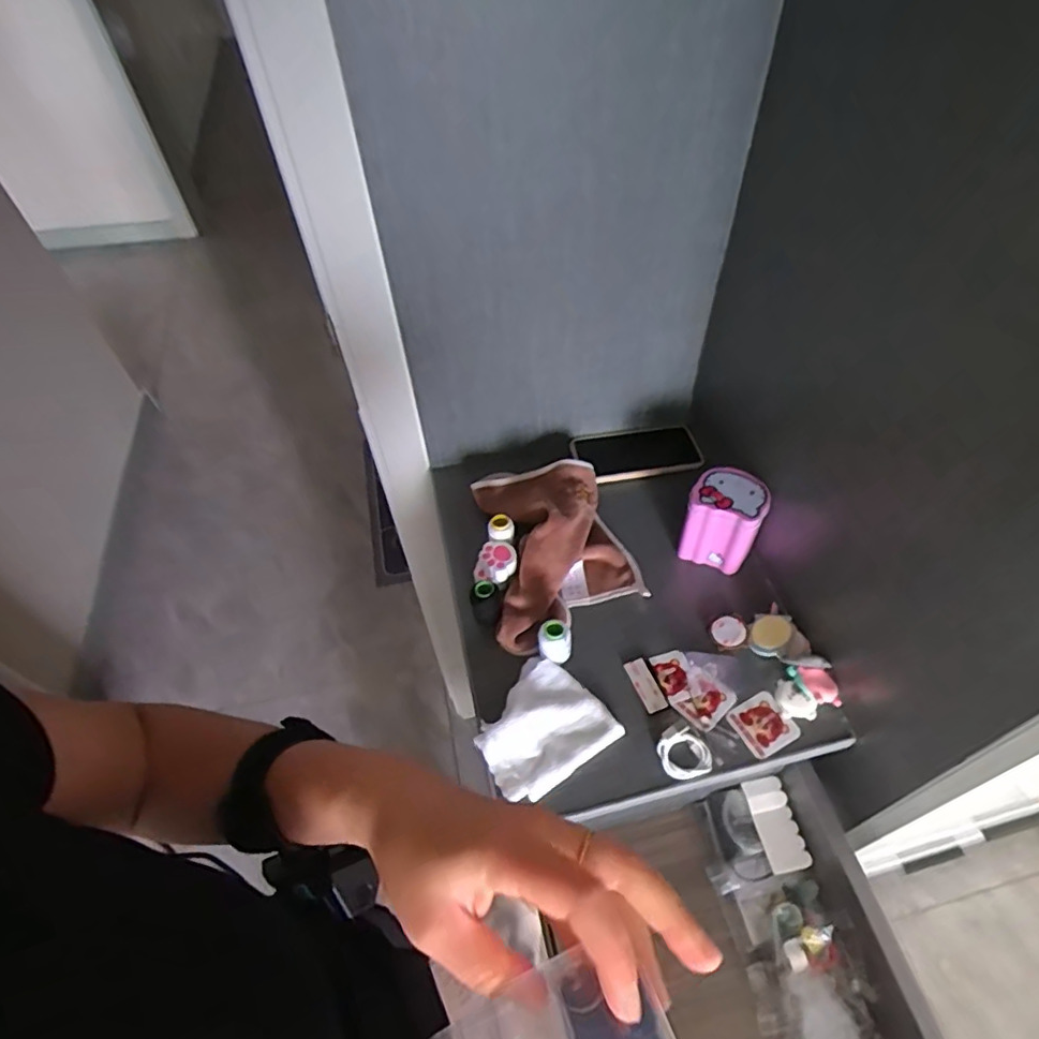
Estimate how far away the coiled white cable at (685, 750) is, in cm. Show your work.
Edge pixels: (656, 752), (711, 752)
Physical size ≈ 5.3 cm
Size in pixels = 711 - 656 = 55 px
Focal length ≈ 600 px
Distance from the camera = focal length · physical size / size in pixels = 600 · 5.3 / 55 = 57.8 cm
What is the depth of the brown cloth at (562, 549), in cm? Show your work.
Edge pixels: (486, 478), (529, 656)
Physical size ≈ 21.4 cm
Size in pixels = √((529 - 486)² + (656 - 478)²) = 183 px
Distance from the camera = focal length · physical size / size in pixels = 600 · 21.4 / 183 = 70.2 cm
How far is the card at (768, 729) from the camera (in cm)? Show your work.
Edge pixels: (744, 701), (781, 750)
Physical size ≈ 6.2 cm
Size in pixels = √((781 - 744)² + (750 - 701)²) = 61 px
Distance from the camera = focal length · physical size / size in pixels = 600 · 6.2 / 61 = 61.0 cm
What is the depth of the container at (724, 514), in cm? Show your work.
Edge pixels: (740, 469), (707, 567)
Physical size ≈ 12.0 cm
Size in pixels = √((740 - 707)² + (567 - 469)²) = 103 px
Distance from the camera = focal length · physical size / size in pixels = 600 · 12.0 / 103 = 69.9 cm
